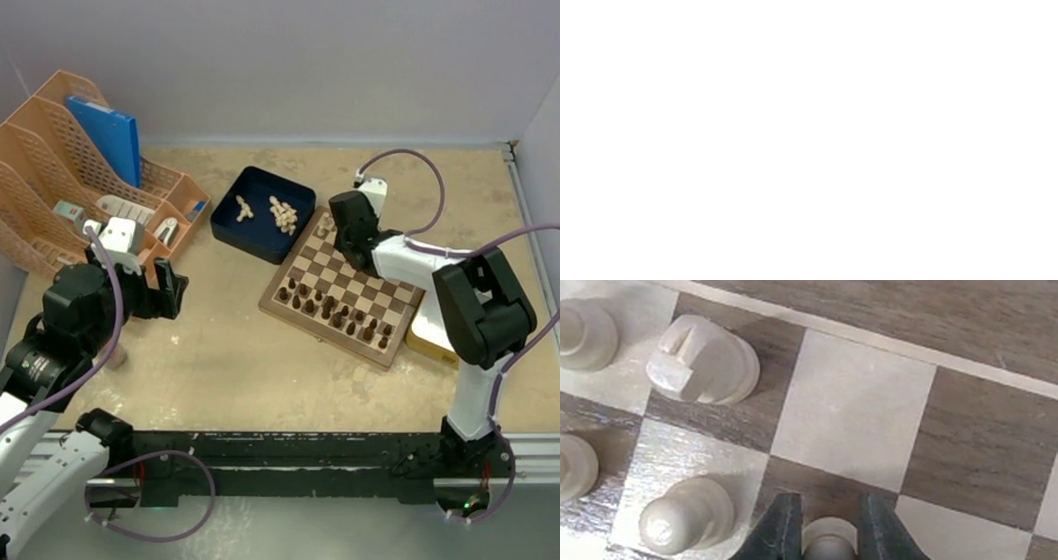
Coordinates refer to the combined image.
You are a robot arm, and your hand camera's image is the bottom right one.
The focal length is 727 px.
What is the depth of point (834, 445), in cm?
16.3
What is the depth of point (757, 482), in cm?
16.4
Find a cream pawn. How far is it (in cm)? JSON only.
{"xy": [828, 557], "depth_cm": 13.6}
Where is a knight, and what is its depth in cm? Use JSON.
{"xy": [704, 362], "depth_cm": 13.0}
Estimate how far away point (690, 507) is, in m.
0.145
